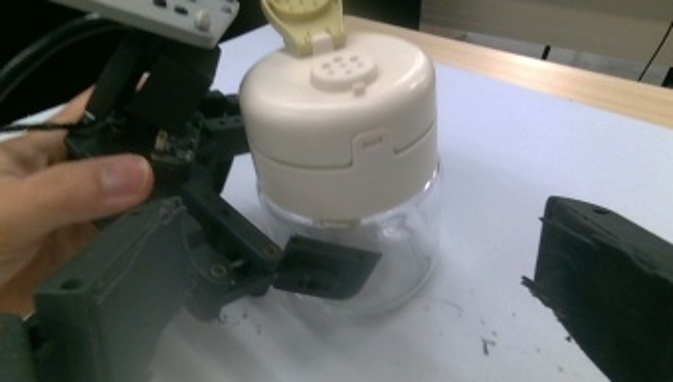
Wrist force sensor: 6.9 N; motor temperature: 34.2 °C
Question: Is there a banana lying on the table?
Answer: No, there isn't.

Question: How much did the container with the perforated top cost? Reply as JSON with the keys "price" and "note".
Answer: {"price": null, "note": "The photo can't show what it cost."}

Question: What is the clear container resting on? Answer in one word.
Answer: Table

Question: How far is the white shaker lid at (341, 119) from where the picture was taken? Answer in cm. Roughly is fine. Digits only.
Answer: 14

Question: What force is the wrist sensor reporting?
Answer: 6.9 N

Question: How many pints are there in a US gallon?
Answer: 8 pints

